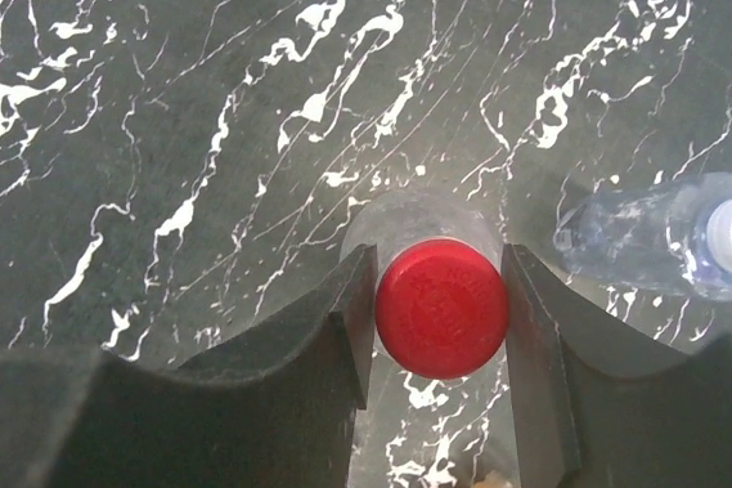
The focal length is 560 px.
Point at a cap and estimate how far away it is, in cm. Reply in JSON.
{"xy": [441, 295], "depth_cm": 13.0}
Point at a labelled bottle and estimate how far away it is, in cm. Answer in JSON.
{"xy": [695, 236], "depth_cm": 22.4}
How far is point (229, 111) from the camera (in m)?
0.356
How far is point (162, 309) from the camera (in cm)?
34.2
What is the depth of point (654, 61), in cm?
40.2
